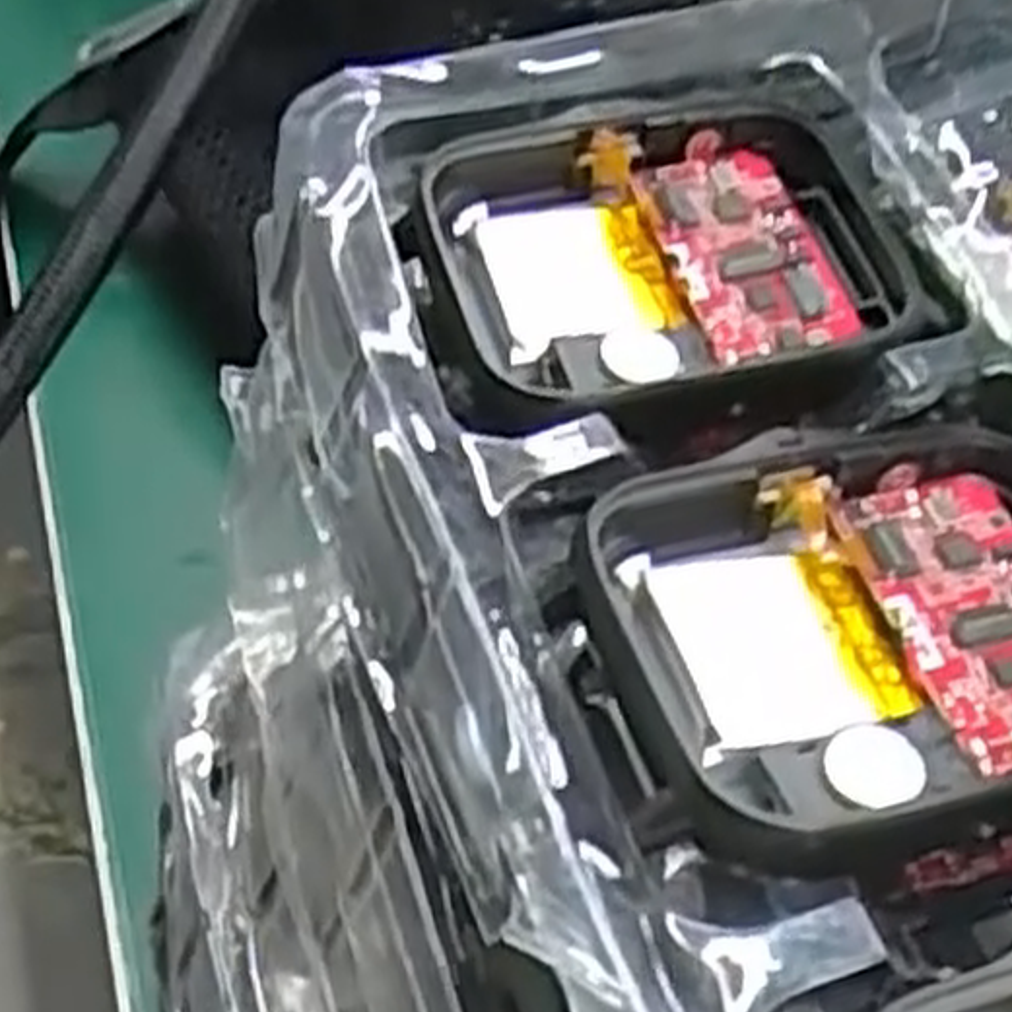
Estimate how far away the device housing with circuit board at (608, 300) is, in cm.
15.4
